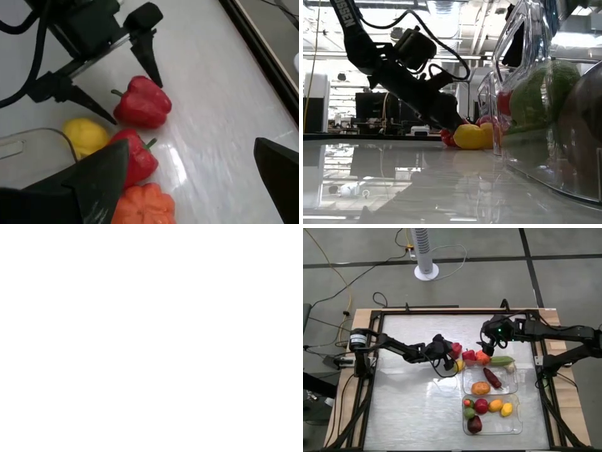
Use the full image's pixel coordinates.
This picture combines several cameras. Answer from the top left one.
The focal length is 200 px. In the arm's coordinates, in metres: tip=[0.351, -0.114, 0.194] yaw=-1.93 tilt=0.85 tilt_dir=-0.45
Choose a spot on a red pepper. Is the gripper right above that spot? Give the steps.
Red pepper: at (142, 102)
Where the gripper would land: (165, 192)
Offset right in the picture: about -0.037 m
Offset up in the picture: about 0.109 m
Picture right, in the arm's axes = (cos(yaw), sin(yaw)) = (cos(-1.93), sin(-1.93)) = (-0.352, -0.936)
Picture up, in the arm's axes = (-sin(yaw), cos(yaw)) = (0.936, -0.352)
Move = offset right * picture right + offset up * picture up = -0.037 * (-0.352, -0.936) + 0.109 * (0.936, -0.352) = (0.115, -0.004) m
Target = tip + move = (0.351, -0.114) + (0.115, -0.004) = (0.466, -0.118) m
Distance to move = sqrt(0.115^2 + (-0.004)^2) = 0.115 m
Lined up (within 0.02 m)? 0.115 >= 0.02, so no
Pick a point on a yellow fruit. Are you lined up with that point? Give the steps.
Yellow fruit: at (84, 137)
Where the gripper would land: (165, 192)
Offset right in the picture: about -0.108 m
Offset up in the picture: about 0.060 m
Picture right, in the arm's axes = (cos(yaw), sin(yaw)) = (cos(-1.93), sin(-1.93)) = (-0.352, -0.936)
Picture up, in the arm's axes = (-sin(yaw), cos(yaw)) = (0.936, -0.352)
Move = offset right * picture right + offset up * picture up = -0.108 * (-0.352, -0.936) + 0.060 * (0.936, -0.352) = (0.094, 0.080) m
Target = tip + move = (0.351, -0.114) + (0.094, 0.080) = (0.445, -0.034) m
Distance to move = sqrt(0.094^2 + 0.080^2) = 0.123 m
Lined up (within 0.02 m)? 0.123 >= 0.02, so no
